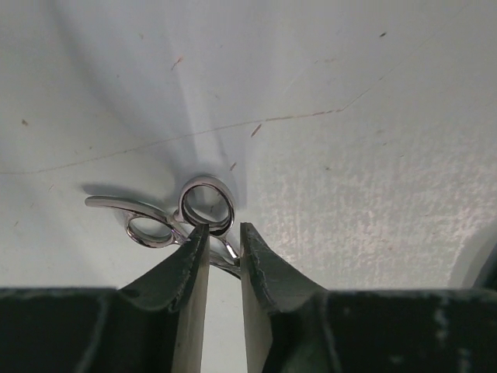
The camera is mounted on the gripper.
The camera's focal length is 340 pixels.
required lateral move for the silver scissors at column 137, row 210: left
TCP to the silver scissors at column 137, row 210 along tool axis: 10 millimeters
